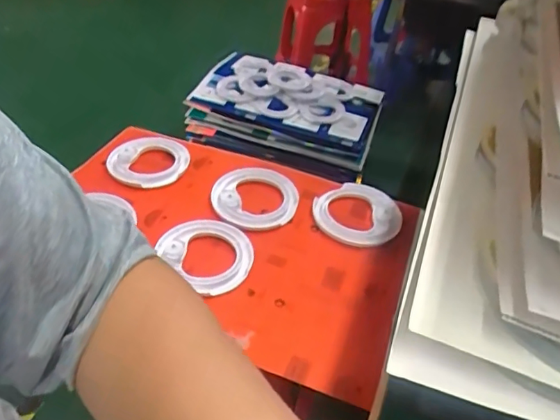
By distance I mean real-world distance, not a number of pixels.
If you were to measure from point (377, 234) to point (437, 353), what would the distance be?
491 millimetres

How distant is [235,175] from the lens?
2.686 feet

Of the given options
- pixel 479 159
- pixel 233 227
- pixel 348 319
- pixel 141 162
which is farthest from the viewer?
pixel 141 162

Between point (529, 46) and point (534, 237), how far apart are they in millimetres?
233

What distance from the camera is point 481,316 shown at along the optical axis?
287 mm

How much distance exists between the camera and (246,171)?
0.826 meters

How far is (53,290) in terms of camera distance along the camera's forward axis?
26.9 cm

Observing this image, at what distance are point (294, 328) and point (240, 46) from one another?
201.6 cm

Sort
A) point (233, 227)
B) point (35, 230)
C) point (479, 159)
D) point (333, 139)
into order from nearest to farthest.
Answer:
point (35, 230), point (479, 159), point (233, 227), point (333, 139)

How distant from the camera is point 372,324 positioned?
658mm

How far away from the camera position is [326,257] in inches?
28.68

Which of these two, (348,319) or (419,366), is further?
(348,319)

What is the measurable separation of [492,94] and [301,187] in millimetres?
419

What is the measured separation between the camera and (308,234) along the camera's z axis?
764 millimetres

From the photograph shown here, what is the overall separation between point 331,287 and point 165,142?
375 mm

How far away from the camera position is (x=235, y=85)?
1.549m

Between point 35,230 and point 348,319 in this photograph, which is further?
point 348,319

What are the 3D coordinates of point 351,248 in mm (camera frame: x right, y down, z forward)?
(103, 56, 746)

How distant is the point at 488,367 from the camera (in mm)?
270

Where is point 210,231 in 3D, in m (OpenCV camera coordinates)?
(-0.100, 0.031, 0.736)

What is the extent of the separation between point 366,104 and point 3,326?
1390 millimetres

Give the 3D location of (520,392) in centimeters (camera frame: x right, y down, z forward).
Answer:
(12.2, 9.3, 26.9)

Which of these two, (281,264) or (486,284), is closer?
(486,284)
